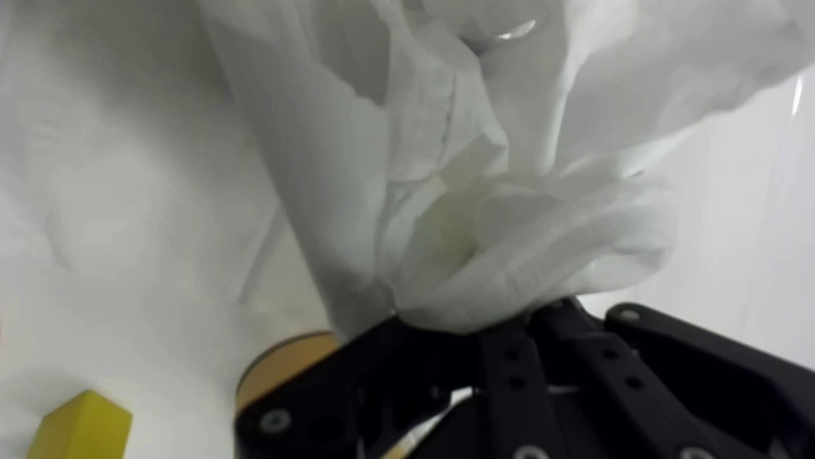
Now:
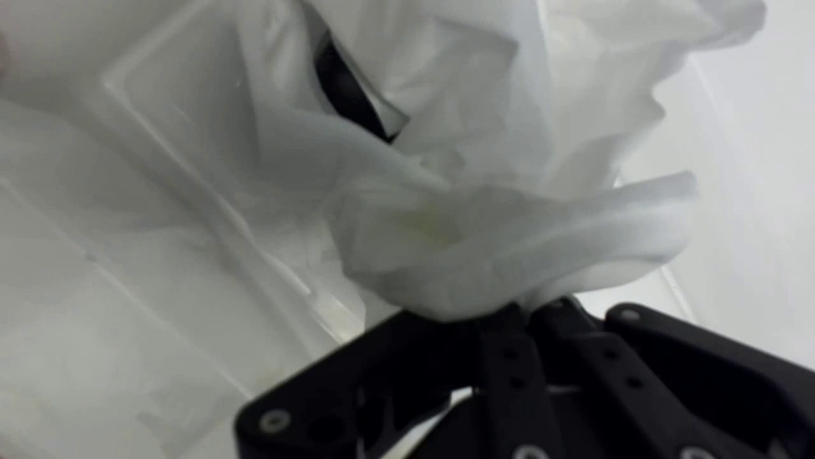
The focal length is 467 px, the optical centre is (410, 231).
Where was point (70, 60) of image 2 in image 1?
out of view
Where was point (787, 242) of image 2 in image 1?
[709, 242]
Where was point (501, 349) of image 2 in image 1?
on the gripper
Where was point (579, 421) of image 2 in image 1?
on the gripper
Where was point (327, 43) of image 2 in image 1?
out of view
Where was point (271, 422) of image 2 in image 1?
on the gripper
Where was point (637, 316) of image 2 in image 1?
on the gripper
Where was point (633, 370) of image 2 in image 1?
on the gripper
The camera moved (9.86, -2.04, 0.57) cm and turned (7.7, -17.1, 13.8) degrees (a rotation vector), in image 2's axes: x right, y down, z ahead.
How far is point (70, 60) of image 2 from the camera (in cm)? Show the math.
Match in image 1: out of view, so can't triangulate
Depth ~ 17.0 cm
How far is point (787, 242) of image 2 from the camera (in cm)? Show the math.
Match in image 1: (709, 242)
Lens distortion: small
With the camera's turn undone = (709, 242) rotated by (-7.7, 17.1, -13.8) degrees = (961, 204)
Shift in x = 961 - 787 = 174 px
Pixels from centre = 961 - 410 = 551 px
Depth = (focal length * move right - pixels from centre * move ahead) / shift = (467 * 9.86 - 551 * 0.57) / 174 = (4604.62 - 314.07) / 174 = 4290.55 / 174 = 24.7 cm
